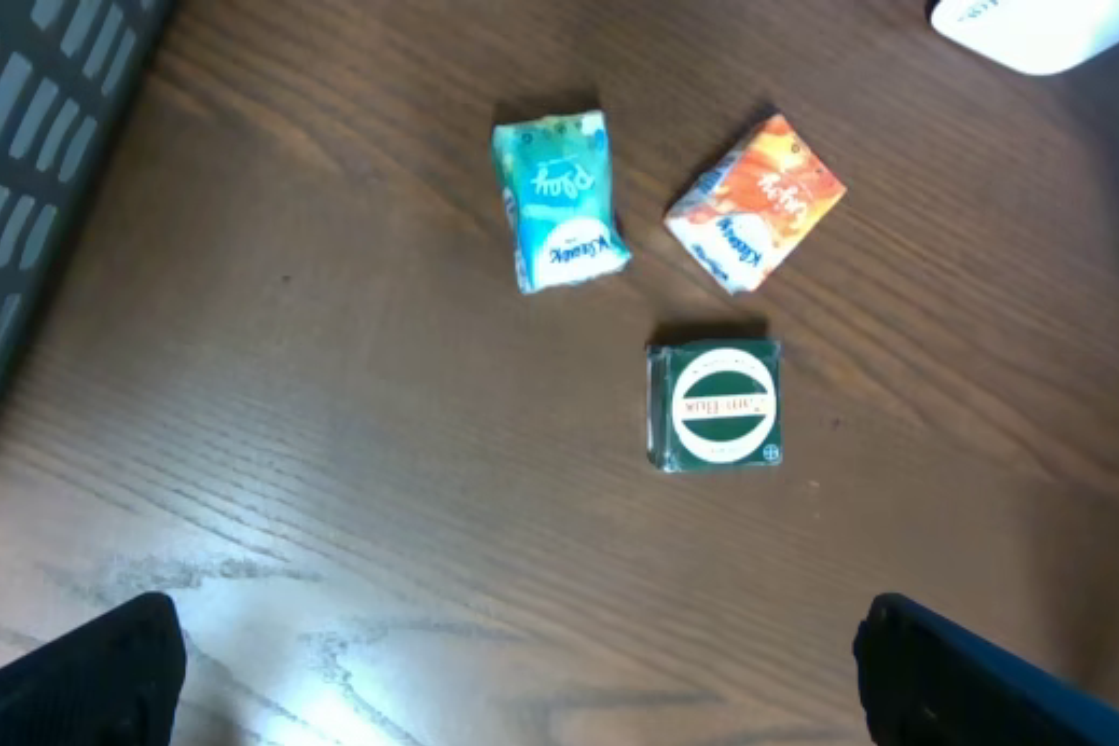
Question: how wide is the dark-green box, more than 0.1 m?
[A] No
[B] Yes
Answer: A

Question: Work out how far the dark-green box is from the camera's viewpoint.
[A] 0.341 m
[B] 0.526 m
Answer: A

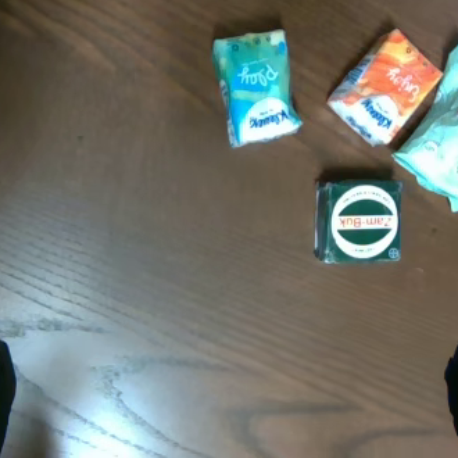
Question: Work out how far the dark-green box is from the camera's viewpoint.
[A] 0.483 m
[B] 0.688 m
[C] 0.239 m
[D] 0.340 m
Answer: D

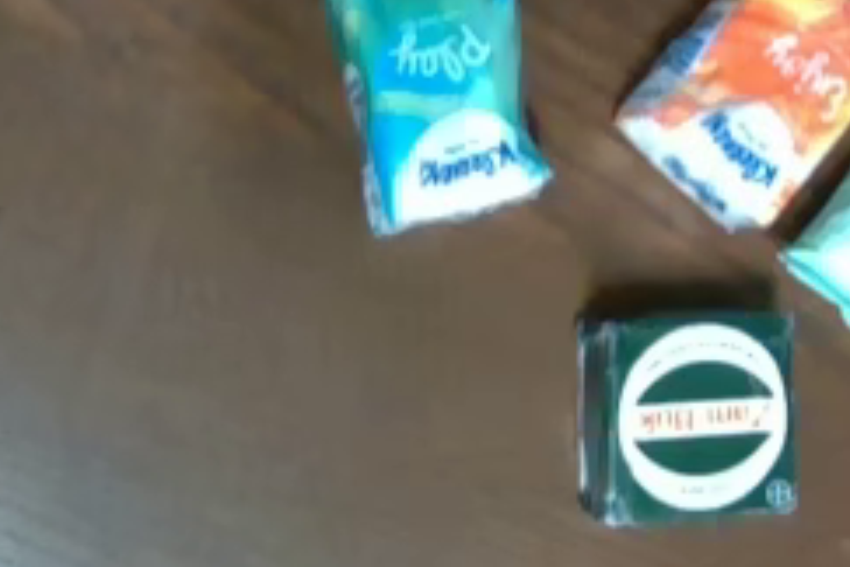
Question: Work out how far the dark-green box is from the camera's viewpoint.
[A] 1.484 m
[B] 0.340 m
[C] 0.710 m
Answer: B

